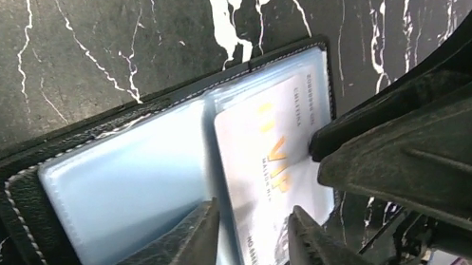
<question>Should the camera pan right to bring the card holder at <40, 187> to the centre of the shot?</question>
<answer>no</answer>
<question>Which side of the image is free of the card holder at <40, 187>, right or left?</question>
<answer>right</answer>
